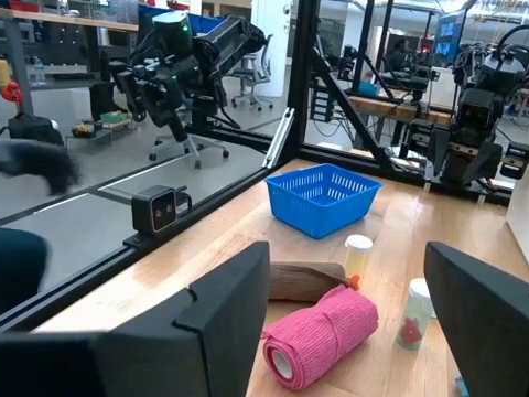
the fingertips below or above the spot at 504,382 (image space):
above
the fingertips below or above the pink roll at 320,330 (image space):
above
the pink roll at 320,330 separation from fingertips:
172 mm
